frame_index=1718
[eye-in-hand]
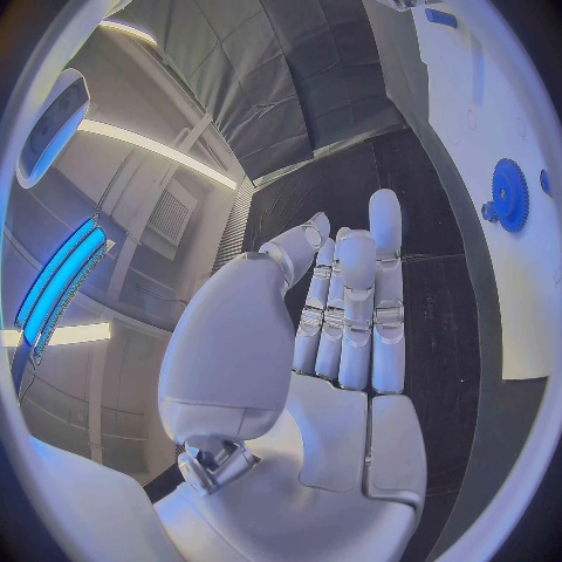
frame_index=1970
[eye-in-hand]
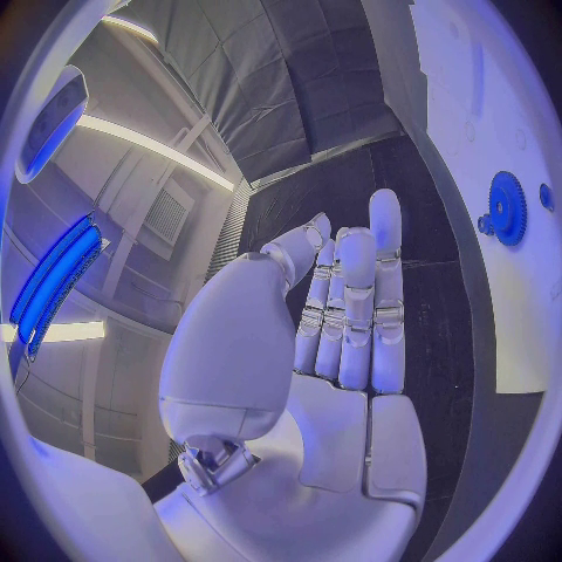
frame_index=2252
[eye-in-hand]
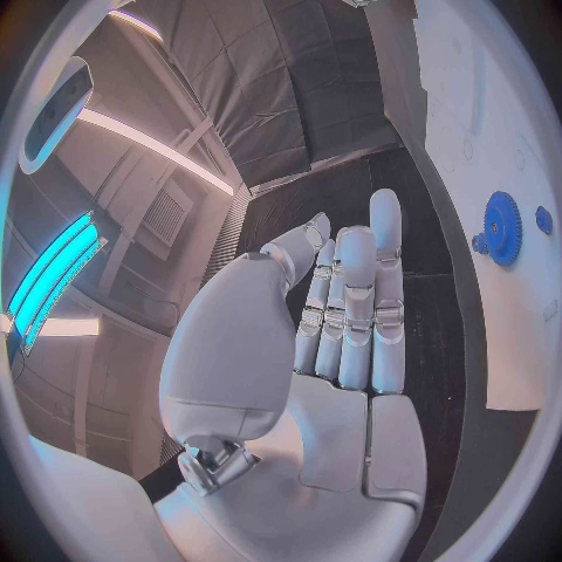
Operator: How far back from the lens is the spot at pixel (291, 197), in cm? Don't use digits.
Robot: one hundred nine centimetres
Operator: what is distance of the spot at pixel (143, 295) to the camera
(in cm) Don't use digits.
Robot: one hundred twenty-one centimetres
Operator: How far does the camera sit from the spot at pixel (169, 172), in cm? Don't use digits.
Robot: one hundred nineteen centimetres
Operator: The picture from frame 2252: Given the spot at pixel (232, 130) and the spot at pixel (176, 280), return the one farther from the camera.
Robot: the spot at pixel (176, 280)
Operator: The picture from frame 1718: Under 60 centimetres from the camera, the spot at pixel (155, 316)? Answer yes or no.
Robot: no
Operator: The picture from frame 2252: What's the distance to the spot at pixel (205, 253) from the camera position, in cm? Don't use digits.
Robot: one hundred seventy centimetres
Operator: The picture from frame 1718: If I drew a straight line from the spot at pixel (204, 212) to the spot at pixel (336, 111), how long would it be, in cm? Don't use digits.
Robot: one hundred sixty centimetres
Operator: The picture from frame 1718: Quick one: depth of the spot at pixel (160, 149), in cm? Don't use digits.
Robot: ninety-one centimetres
